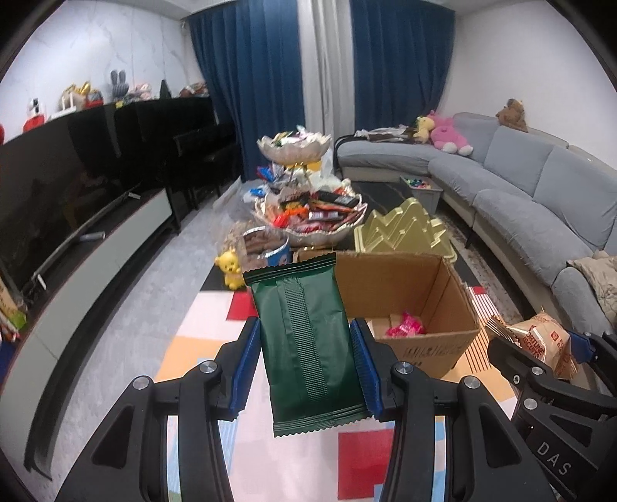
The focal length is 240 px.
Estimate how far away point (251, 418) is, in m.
0.291
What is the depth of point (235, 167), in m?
2.458
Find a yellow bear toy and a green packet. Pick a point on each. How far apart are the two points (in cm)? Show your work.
Yellow bear toy: pixel (228, 262), depth ≈ 49.4 cm
Green packet: pixel (316, 391), depth ≈ 10.2 cm
Offset across the image ≈ 18.4 cm
Depth offset = 49.4 - 10.2 = 39.2 cm
Straight-line distance = √(offset across the image² + depth offset²) = √(18.4² + 39.2²) = 43.3 cm
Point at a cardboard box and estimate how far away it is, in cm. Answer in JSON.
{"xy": [380, 286], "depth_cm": 37.3}
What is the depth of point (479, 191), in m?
1.028
